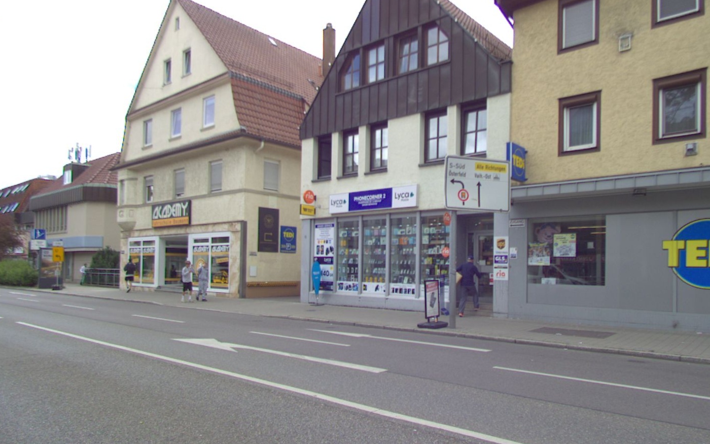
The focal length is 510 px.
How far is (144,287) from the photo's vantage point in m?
28.6

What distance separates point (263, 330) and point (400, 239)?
637 centimetres

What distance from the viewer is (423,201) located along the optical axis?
1600 cm

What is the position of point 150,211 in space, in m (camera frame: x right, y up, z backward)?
(-11.34, 0.56, -28.56)

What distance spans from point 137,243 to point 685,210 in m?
27.3

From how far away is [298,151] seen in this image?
24556mm

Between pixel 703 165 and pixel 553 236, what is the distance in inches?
148

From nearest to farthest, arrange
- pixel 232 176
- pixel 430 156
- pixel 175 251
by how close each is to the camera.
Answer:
pixel 430 156
pixel 232 176
pixel 175 251

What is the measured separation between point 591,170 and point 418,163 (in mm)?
5387

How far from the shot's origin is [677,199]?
11252 mm

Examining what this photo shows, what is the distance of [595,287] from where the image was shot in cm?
1233

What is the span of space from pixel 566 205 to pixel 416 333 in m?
5.18

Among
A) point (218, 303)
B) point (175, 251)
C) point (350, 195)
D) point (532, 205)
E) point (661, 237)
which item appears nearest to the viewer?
point (661, 237)

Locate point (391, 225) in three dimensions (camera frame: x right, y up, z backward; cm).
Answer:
(125, -13, -1703)

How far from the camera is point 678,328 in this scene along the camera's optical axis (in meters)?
11.0

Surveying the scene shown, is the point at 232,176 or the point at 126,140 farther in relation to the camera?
the point at 126,140

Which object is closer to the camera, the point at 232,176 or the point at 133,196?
the point at 232,176

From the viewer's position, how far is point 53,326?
12.1m

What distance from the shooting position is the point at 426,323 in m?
12.0

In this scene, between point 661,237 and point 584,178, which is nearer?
point 661,237

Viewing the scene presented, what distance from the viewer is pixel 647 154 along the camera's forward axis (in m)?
11.9

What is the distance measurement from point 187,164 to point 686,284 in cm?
2236

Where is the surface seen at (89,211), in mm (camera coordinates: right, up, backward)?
(-22424, 797, -43465)
